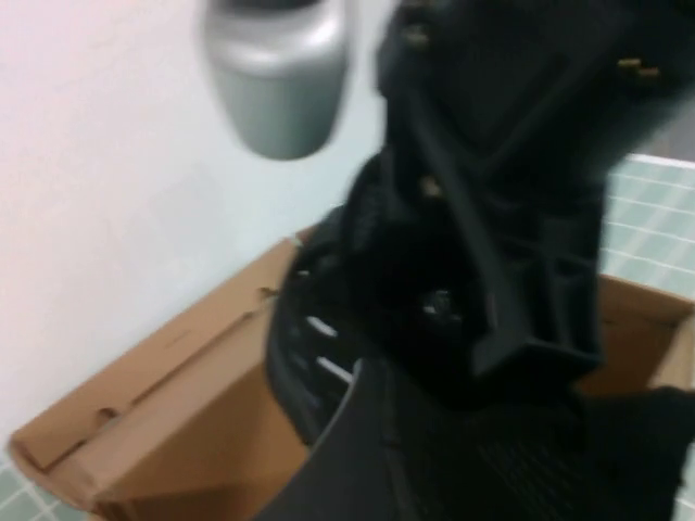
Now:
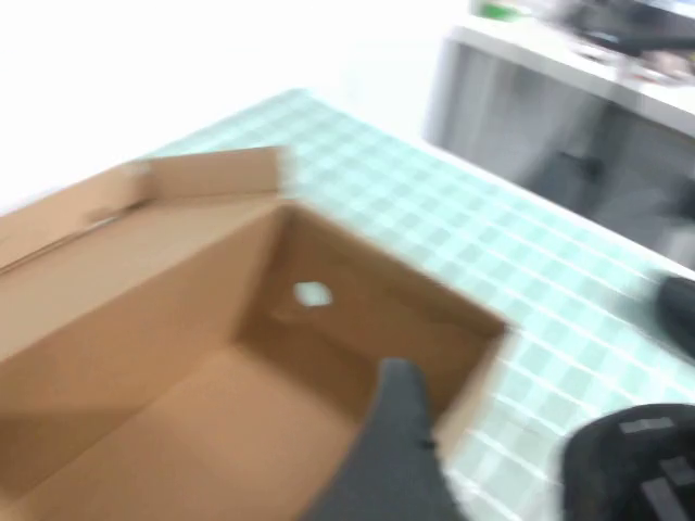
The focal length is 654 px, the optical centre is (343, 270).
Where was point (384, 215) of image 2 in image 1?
hidden
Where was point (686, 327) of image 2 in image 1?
out of view
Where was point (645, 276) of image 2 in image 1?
out of view
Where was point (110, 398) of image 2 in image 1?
[274, 475]
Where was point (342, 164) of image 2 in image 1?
hidden
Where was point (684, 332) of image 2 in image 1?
out of view
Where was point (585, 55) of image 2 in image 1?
out of view
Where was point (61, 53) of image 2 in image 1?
[185, 175]
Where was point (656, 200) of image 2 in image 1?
out of view
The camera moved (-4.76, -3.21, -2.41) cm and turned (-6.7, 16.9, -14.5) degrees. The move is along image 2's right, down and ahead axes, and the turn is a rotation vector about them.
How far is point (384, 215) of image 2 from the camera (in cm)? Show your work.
Same point in image 1: hidden, so can't triangulate
Depth by eye ≈ 71.6 cm
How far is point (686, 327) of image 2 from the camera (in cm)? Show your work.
Same point in image 1: out of view, so can't triangulate
Depth by eye ≈ 63.0 cm
